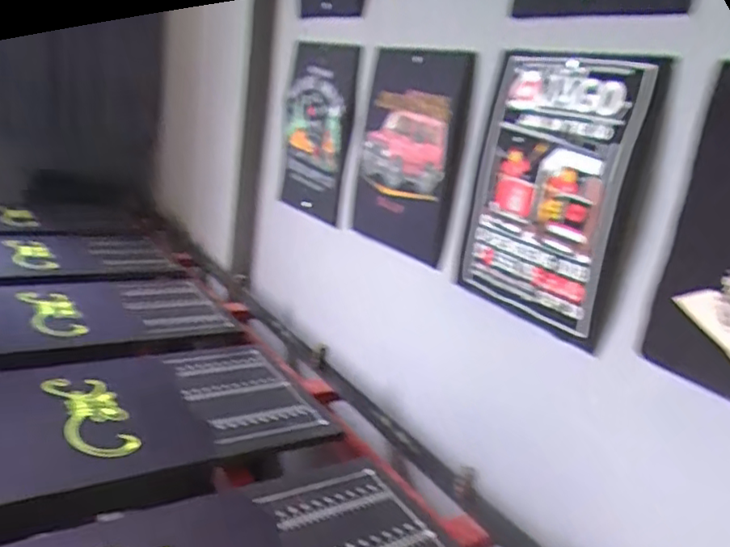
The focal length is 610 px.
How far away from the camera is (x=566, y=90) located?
85.4 centimetres

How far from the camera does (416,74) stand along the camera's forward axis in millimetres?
1174

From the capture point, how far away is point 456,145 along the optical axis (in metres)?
1.05

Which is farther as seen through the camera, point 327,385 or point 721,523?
point 327,385

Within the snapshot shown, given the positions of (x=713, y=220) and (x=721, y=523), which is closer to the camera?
(x=713, y=220)

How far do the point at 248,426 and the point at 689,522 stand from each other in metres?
0.70

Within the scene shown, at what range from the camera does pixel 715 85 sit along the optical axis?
2.286 feet

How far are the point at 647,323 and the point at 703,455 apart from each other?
19.0 centimetres

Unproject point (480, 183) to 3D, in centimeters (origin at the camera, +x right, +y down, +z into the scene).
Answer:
(19.3, -15.1, 101.3)

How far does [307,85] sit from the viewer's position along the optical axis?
135.0 cm

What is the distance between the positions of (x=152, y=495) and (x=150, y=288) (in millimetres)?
820

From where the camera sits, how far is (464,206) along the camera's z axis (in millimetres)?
1049

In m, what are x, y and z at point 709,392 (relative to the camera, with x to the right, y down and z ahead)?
(0.430, 0.148, 0.758)

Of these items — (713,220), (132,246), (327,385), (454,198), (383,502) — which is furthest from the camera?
(132,246)

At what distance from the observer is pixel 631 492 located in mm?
895

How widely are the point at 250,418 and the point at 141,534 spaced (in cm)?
31.8

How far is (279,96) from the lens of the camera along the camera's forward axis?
150.1 centimetres

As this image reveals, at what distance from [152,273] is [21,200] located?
992mm

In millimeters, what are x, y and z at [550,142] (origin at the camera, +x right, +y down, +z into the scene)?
(270, -191, 885)

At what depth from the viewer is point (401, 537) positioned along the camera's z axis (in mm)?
862

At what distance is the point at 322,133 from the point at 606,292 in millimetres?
813

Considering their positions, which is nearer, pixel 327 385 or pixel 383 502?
pixel 383 502

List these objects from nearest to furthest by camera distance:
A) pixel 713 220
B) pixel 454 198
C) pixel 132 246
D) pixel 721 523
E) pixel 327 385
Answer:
pixel 713 220
pixel 721 523
pixel 454 198
pixel 327 385
pixel 132 246
